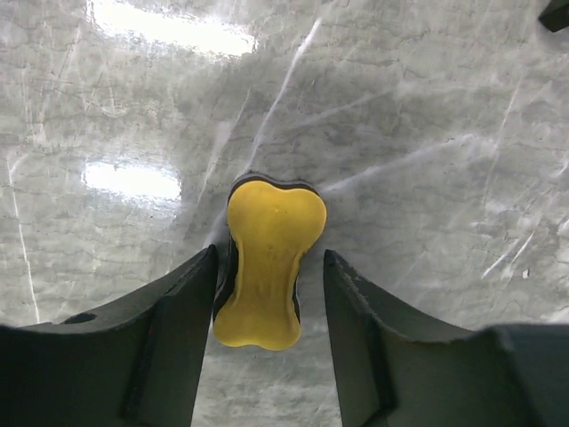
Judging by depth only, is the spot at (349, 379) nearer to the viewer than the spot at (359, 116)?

Yes.

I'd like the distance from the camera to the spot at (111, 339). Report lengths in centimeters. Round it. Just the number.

6

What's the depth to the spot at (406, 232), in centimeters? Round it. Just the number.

16

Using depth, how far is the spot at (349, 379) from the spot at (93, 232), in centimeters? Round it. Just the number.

12

